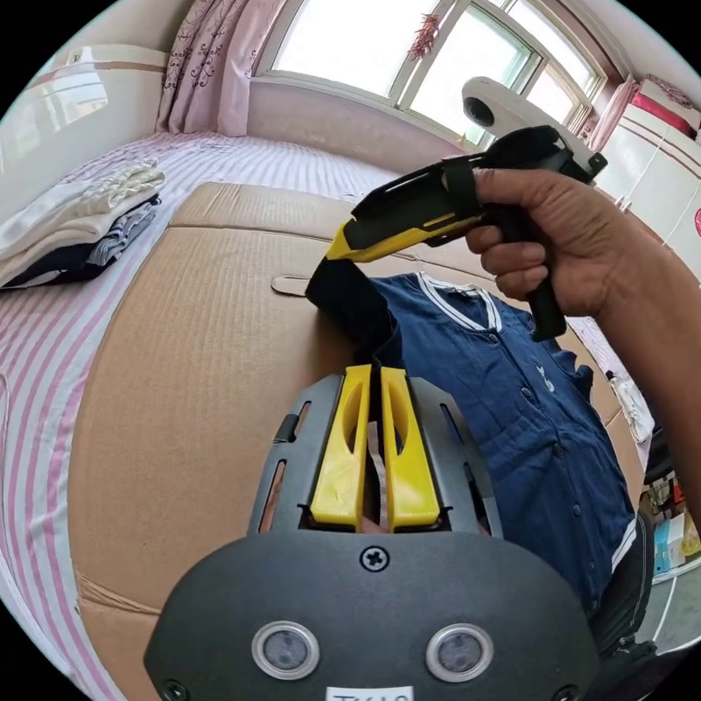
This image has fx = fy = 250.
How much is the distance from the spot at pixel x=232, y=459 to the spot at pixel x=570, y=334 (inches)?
48.8
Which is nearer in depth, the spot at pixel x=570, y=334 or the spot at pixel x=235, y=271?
spot at pixel x=235, y=271
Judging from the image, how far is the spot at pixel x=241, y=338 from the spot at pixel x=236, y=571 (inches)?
12.0
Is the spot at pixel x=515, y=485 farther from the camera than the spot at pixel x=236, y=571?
Yes.
